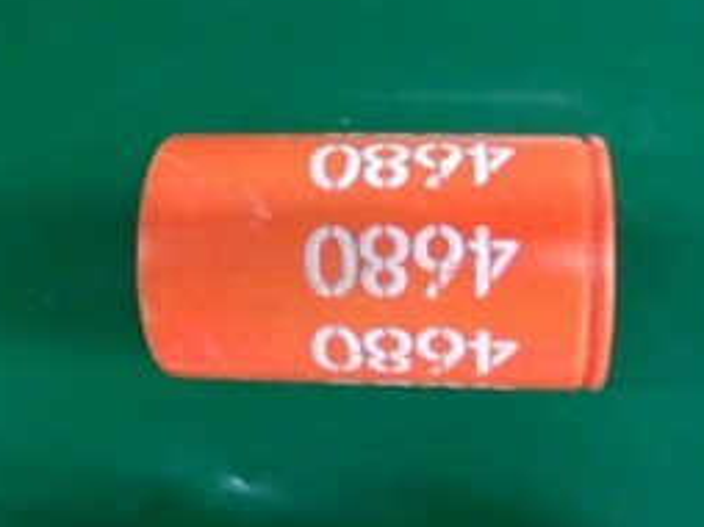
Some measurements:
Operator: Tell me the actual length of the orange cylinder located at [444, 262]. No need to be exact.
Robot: 8 centimetres
